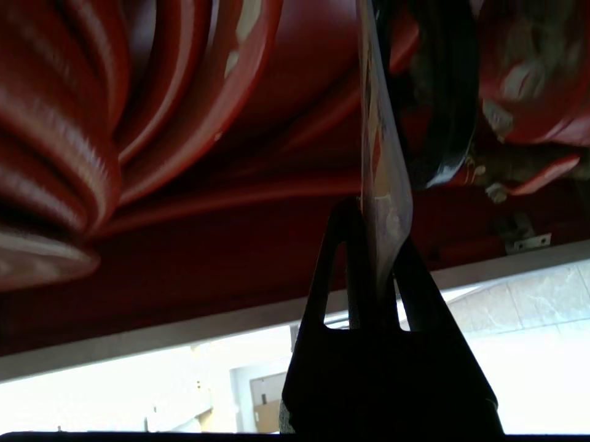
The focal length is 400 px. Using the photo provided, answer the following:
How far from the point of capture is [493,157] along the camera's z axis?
31.7 cm

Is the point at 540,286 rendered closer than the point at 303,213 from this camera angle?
No

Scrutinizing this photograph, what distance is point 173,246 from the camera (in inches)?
14.48

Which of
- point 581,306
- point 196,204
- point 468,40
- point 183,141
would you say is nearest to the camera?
point 468,40

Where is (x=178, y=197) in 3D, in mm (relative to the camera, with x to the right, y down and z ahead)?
(-92, -18, 328)

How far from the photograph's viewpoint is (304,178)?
0.332 metres

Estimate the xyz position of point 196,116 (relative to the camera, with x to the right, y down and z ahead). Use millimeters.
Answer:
(-44, -47, 182)

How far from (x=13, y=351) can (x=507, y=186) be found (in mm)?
420

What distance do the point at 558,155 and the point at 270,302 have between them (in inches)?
9.97

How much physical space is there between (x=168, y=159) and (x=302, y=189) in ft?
0.444

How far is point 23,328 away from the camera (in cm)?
34.8

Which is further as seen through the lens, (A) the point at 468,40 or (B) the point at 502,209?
(B) the point at 502,209

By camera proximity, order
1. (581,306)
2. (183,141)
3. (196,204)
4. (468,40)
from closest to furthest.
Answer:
(468,40) → (183,141) → (196,204) → (581,306)

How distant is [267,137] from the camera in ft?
1.115

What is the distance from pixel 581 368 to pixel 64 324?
2156 millimetres

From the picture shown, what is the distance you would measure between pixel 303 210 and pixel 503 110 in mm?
209

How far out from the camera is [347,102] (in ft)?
1.024

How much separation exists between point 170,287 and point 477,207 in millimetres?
317

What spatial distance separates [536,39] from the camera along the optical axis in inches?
6.69

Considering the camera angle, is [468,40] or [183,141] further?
[183,141]

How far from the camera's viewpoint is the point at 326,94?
316mm

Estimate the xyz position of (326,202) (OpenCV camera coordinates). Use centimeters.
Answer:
(3.1, -1.8, 37.7)

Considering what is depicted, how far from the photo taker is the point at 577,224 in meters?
0.399
